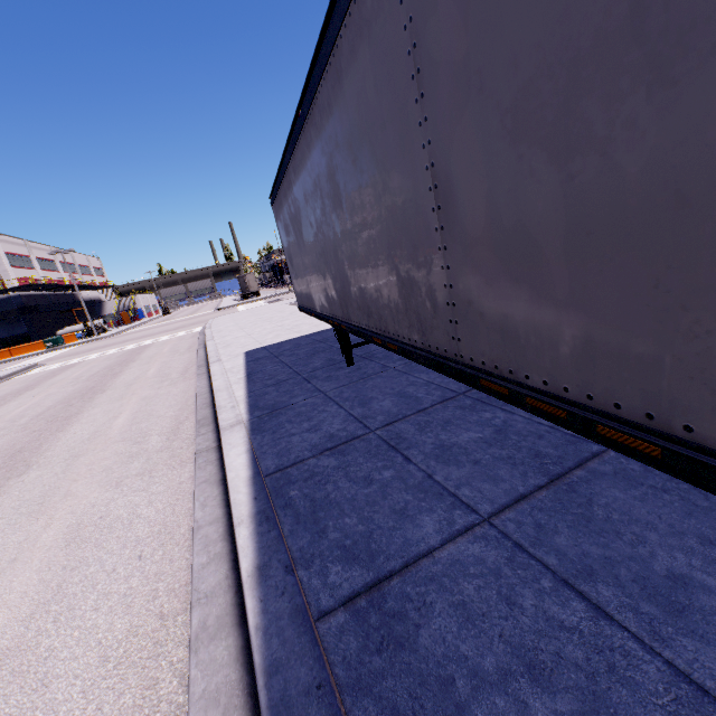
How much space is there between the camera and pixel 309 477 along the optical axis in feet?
11.1

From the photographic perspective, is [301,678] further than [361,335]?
No

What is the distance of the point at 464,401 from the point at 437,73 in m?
3.20

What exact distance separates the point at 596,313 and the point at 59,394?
15.5 meters

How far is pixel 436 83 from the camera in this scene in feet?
6.15

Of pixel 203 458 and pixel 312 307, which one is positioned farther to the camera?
pixel 312 307

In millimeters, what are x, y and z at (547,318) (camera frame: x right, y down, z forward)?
(860, -180, 1624)

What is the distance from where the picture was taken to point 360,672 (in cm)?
169

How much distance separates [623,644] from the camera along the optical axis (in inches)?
61.7

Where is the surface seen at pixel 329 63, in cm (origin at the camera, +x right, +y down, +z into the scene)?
(-25, -255, 310)

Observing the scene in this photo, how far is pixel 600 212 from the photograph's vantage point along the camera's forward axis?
126 cm

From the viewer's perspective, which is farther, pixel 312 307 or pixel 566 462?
pixel 312 307

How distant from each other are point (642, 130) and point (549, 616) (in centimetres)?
206

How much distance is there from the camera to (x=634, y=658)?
59.6 inches

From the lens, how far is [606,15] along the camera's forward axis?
3.52 ft

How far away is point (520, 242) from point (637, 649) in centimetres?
185

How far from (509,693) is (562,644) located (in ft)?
1.09

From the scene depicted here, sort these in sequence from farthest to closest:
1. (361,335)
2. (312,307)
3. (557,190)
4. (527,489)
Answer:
(312,307) > (361,335) > (527,489) > (557,190)

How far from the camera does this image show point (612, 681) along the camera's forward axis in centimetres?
146

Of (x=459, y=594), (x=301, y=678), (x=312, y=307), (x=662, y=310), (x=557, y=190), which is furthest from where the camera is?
(x=312, y=307)

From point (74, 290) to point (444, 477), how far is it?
7867cm

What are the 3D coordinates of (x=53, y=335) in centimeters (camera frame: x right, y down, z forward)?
(-4354, -328, 5112)

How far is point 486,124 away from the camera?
5.38 feet
